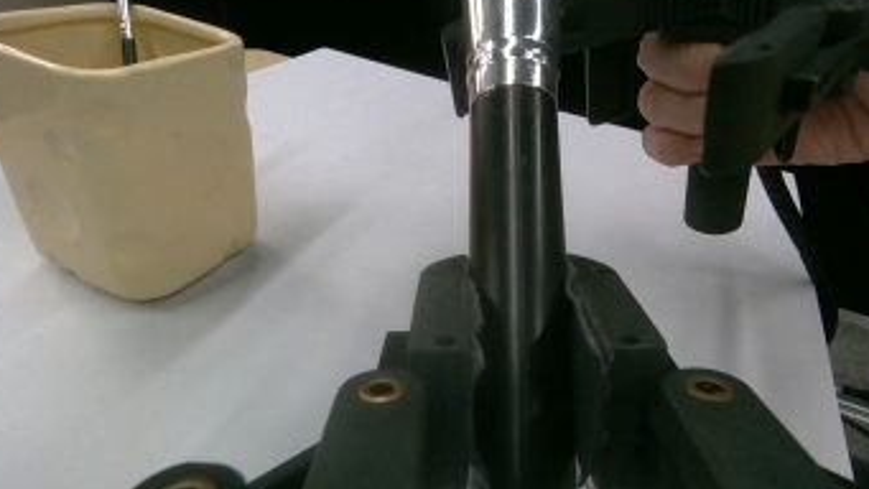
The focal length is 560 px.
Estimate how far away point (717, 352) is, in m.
0.29
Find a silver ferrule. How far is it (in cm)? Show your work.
Pixel: (495, 64)
Edge pixels: (470, 33), (556, 33)
Apparent size = 556 − 470 = 86 px
True size ≈ 1.4 cm
Depth = focal length × true size / apparent size = 560 × 1.4 / 86 = 9.1 cm
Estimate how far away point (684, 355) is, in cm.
28.1
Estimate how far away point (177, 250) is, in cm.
24.5
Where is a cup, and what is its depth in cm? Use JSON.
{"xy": [121, 138], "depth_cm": 20.3}
